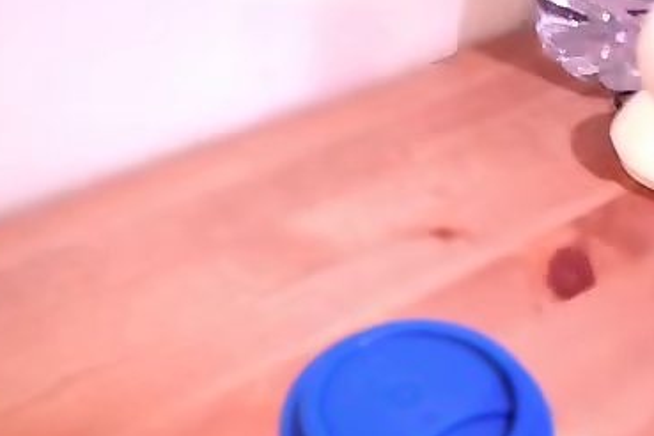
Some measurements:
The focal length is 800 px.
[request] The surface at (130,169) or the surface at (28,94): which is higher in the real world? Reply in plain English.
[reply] The one that's higher is the surface at (28,94).
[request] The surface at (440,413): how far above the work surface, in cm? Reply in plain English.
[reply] The surface at (440,413) is 22.0 centimeters above the work surface.
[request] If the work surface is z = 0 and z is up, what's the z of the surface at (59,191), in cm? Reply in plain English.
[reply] Measured up from the work surface, the surface at (59,191) is at 0.0 centimeters.
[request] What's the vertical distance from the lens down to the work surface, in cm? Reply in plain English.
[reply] The camera is 29.8 centimeters above the work surface.
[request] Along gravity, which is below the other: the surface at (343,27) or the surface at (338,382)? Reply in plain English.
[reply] The one that's lower is the surface at (343,27).
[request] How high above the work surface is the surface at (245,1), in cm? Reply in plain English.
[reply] Relative to the work surface, the height of the surface at (245,1) is 7.9 centimeters.
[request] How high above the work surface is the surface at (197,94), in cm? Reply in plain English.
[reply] Measured up from the work surface, the surface at (197,94) is at 3.2 centimeters.
